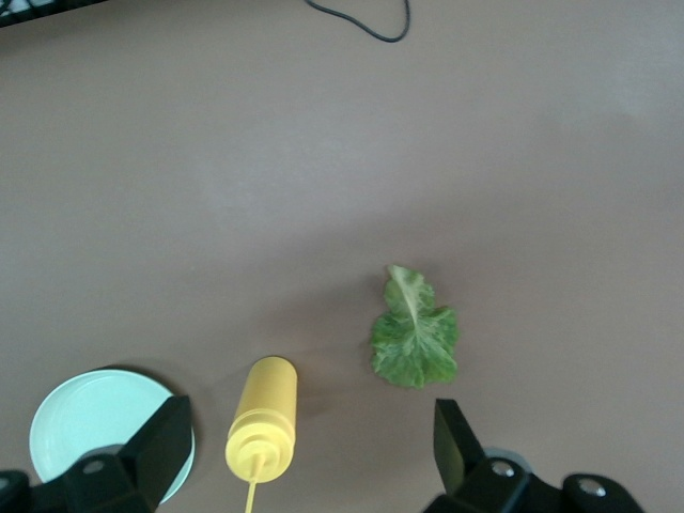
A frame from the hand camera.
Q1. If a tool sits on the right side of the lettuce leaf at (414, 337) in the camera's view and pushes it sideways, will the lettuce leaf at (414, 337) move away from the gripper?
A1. no

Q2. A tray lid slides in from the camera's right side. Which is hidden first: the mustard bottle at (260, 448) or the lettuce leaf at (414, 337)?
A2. the lettuce leaf

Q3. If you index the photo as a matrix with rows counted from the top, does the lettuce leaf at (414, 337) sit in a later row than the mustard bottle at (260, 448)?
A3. no

